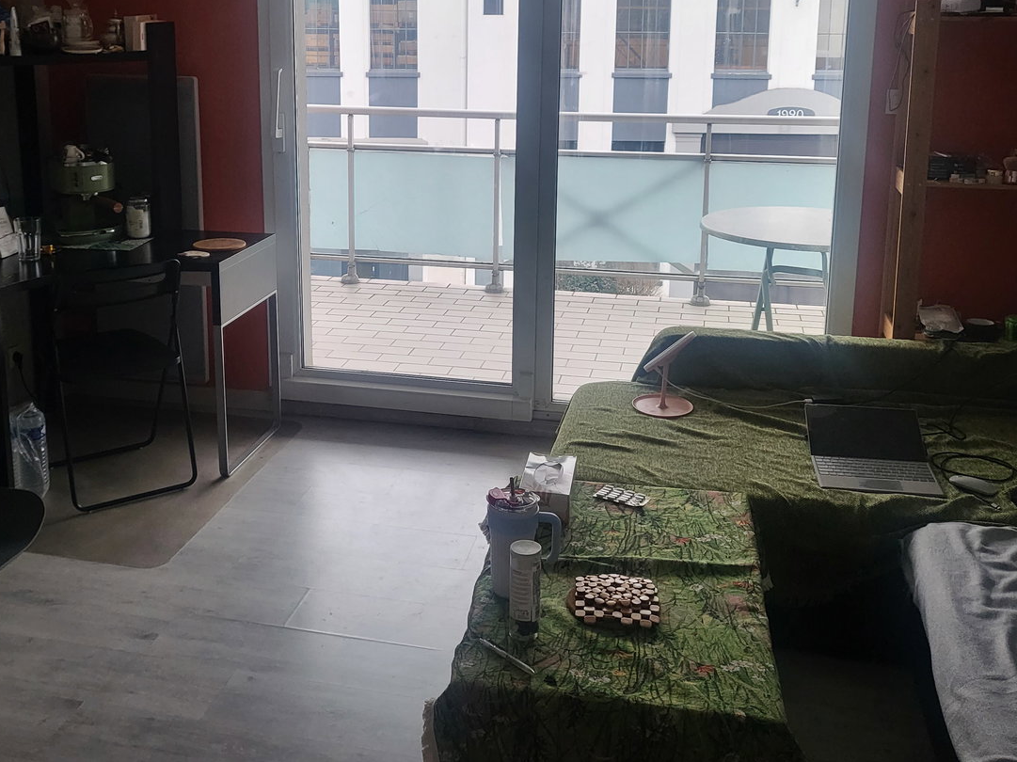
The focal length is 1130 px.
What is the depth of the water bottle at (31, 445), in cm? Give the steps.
Opposite edges: (31, 401), (37, 496)
Physical size ~ 31.1 cm
Apparent size = sqrt((37 - 31)**2 + (496 - 401)**2) = 95 px
Distance = focal length * physical size / apparent size = 1130 * 31.1 / 95 = 369.9 cm
